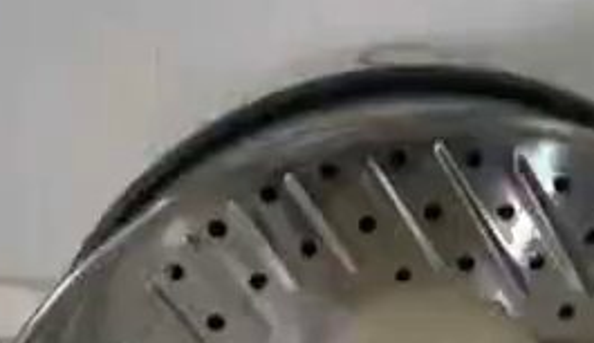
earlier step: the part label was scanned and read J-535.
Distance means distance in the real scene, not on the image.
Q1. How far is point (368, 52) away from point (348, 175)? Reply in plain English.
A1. Taking depth into account, point (368, 52) and point (348, 175) are 158 millimeters apart.

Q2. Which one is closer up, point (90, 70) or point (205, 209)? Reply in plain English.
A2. Comparing point (90, 70) with point (205, 209), the nearer to the camera is point (205, 209).

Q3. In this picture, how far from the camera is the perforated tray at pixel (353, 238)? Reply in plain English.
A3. Along the camera's viewing axis, the perforated tray at pixel (353, 238) is 278 millimeters out.

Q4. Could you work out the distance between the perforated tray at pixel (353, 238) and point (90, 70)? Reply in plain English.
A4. Measured in 3D, the distance from the perforated tray at pixel (353, 238) to point (90, 70) is 198 millimeters.

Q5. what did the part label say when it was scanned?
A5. J-535

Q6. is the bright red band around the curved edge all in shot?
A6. the band is black, not red, and it's cut off

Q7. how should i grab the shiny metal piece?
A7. hold it gently by its outer edge and avoid scraping the raised ridges.

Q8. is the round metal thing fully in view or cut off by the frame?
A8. cut off by the frame

